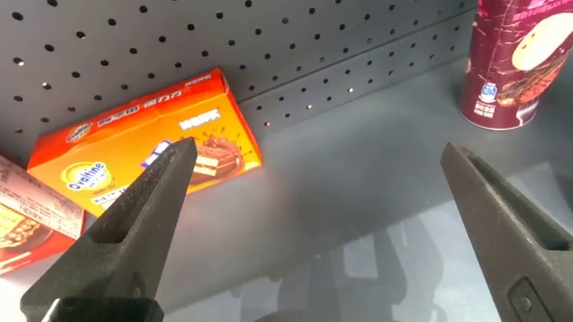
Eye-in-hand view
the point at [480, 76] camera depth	26.3 cm
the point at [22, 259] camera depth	30.6 cm
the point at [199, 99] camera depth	25.5 cm
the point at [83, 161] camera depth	26.0 cm
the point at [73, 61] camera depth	23.9 cm
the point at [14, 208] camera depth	26.2 cm
